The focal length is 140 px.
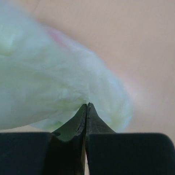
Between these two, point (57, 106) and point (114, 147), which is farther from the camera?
point (57, 106)

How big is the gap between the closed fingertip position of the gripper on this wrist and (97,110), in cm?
12.8

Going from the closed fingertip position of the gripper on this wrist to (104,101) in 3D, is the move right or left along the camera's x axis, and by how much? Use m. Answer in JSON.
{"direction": "right", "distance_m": 0.033}

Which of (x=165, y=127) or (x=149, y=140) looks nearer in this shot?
(x=149, y=140)

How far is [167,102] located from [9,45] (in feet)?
1.07

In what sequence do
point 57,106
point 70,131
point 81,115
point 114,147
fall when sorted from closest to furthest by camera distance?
point 114,147 < point 70,131 < point 81,115 < point 57,106

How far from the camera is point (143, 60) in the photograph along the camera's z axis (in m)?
0.28

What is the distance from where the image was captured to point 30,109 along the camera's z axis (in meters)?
0.27

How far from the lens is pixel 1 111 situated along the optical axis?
10.51 inches

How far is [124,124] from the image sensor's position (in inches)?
11.00

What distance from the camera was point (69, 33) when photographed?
0.28m

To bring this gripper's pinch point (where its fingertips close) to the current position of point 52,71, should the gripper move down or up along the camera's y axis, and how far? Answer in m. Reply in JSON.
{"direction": "up", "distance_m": 0.051}

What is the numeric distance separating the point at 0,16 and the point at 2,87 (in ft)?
0.43

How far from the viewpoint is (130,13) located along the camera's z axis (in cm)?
28.2

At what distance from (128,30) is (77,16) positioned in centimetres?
10.4

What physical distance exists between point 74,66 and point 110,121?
4.90 inches

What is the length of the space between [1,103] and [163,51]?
1.076 feet

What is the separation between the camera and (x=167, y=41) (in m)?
0.28

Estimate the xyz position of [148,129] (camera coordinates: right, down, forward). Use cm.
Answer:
(12.2, 8.4, 28.3)

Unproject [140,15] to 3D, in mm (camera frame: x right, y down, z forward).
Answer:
(105, -143, 282)

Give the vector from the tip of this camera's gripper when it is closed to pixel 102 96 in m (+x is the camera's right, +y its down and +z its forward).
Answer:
(0.029, -0.002, 0.127)

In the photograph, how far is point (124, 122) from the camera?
0.28 meters

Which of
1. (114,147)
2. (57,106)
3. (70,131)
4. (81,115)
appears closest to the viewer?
(114,147)

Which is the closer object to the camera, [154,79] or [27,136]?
[27,136]

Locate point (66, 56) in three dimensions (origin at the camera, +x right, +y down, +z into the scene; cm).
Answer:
(-4.0, -5.8, 27.5)

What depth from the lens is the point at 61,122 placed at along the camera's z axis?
270 millimetres

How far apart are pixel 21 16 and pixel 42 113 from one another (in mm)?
186
